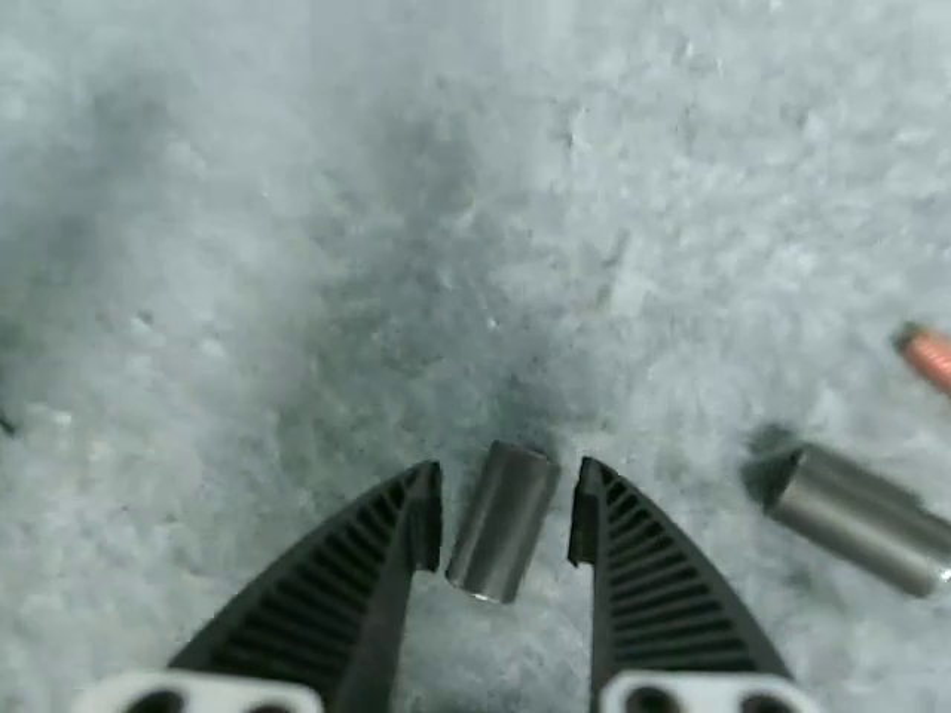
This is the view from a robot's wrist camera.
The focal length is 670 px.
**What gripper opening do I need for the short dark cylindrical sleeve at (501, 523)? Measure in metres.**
Best guess: 0.017 metres.

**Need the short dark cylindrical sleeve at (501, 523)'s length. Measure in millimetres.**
34 millimetres.

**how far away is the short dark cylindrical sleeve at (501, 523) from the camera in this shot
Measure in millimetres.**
That's 151 millimetres.

